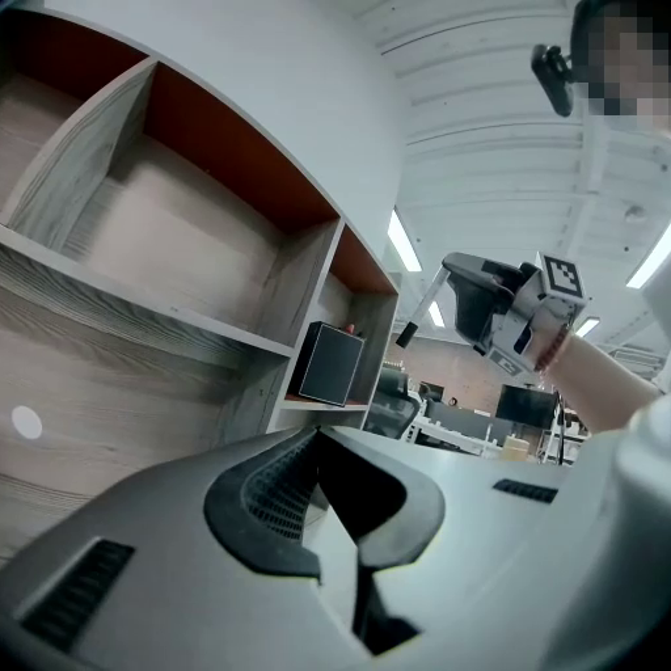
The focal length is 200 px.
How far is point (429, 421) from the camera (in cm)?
204.2
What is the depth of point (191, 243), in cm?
24.5
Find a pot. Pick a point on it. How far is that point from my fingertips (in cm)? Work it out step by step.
Where the fingertips would meet: at (328, 423), depth ~ 11.0 cm
Pot: at (330, 363), depth ~ 29.9 cm
Forward = object depth - fingertip depth = 29.9 - 11.0 = 18.9 cm
Right of the fingertips ~ 1.6 cm
Down from the fingertips ~ -0.5 cm
Total distance = sqrt(forward**2 + right**2 + down**2) = sqrt(18.9**2 + 1.6**2 + (-0.5)**2) = 19.0 cm
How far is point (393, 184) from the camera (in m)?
0.637
